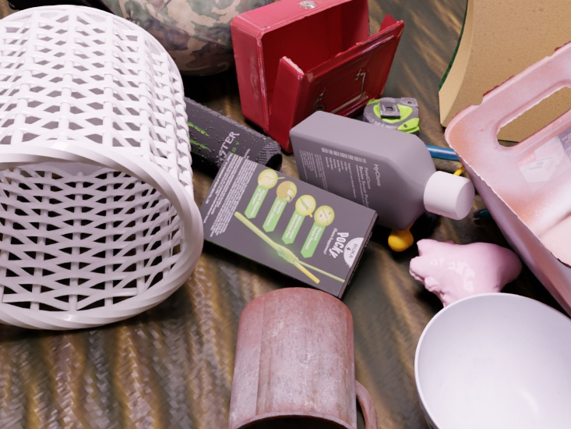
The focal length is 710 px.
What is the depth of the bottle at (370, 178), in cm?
64.7
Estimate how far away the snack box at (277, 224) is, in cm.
63.4
